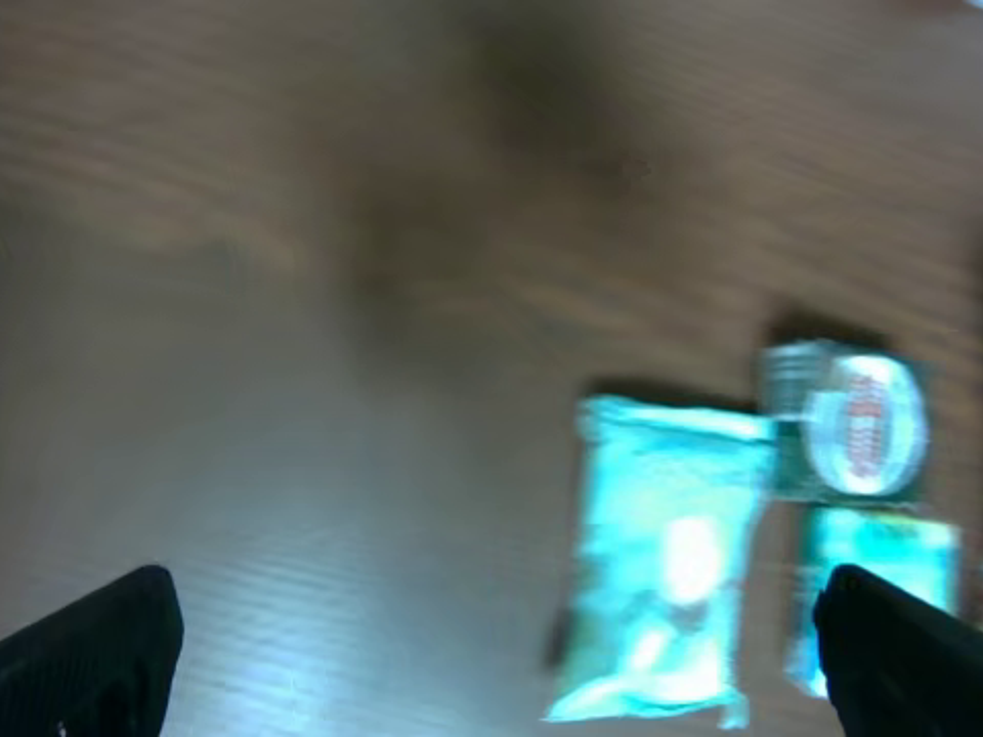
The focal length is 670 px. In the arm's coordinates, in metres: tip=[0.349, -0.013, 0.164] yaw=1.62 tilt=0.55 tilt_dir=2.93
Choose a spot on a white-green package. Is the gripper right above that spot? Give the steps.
White-green package: at (680, 459)
Where the gripper would land: (422, 484)
Offset right in the image ≈ 0.099 m
Offset up in the image ≈ 0.010 m
Image right, in the arm's axes = (cos(yaw), sin(yaw)) = (cos(1.62), sin(1.62)) = (-0.049, 0.999)
Image up, in the arm's axes = (-sin(yaw), cos(yaw)) = (-0.999, -0.049)
Move = offset right × image right + offset up × image up = 0.099 × (-0.049, 0.999) + 0.010 × (-0.999, -0.049) = (-0.015, 0.098) m
Target = tip + move = (0.349, -0.013) + (-0.015, 0.098) = (0.334, 0.085) m
Distance to move = √((-0.015)² + 0.098²) = 0.099 m
Lined up (within 0.02 m)? 0.099 ≥ 0.02, so no
